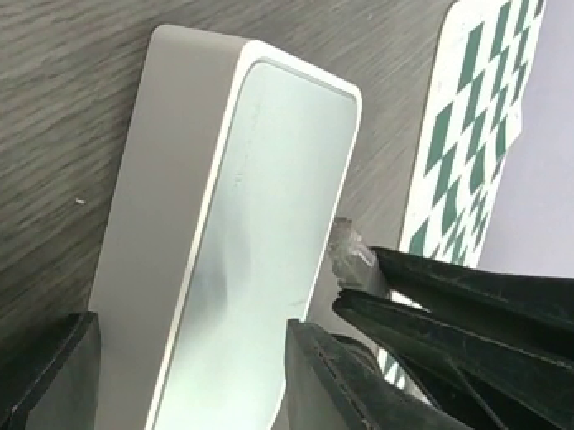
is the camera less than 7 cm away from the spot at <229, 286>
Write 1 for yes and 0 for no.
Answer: 0
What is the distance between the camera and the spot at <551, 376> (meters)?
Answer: Looks like 0.205 m.
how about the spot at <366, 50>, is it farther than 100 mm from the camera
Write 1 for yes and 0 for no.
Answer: 1
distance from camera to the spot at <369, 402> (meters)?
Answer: That's 0.095 m.
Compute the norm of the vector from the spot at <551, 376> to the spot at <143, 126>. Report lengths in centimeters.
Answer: 13.4 cm
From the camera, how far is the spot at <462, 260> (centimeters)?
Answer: About 66.3 cm.
